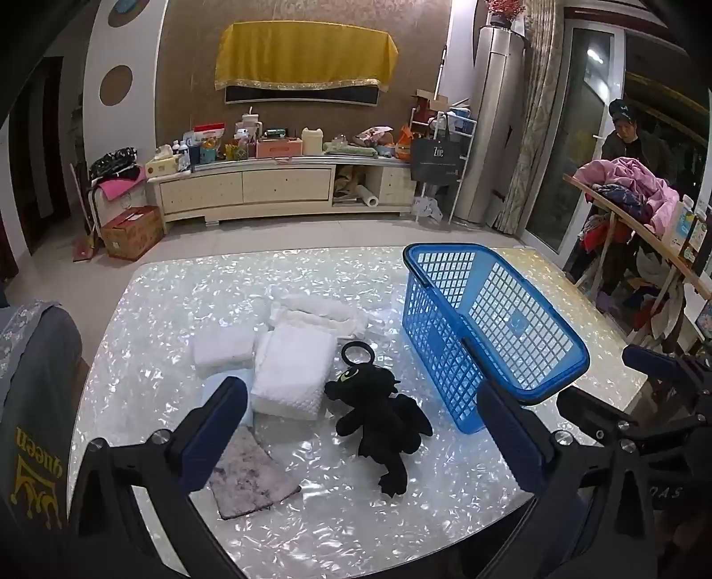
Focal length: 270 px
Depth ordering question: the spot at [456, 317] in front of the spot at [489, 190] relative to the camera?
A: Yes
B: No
A: Yes
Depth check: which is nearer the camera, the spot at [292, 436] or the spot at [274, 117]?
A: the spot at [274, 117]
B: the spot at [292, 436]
B: the spot at [292, 436]
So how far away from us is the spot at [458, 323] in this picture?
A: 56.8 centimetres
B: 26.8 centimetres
B: 26.8 centimetres
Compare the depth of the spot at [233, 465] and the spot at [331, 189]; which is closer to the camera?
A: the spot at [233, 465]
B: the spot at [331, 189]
A: the spot at [233, 465]
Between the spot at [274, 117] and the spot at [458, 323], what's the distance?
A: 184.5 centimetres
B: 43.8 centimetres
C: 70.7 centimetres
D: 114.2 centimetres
A: 184.5 centimetres
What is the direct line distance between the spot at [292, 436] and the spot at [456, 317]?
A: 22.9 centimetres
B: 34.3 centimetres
A: 22.9 centimetres
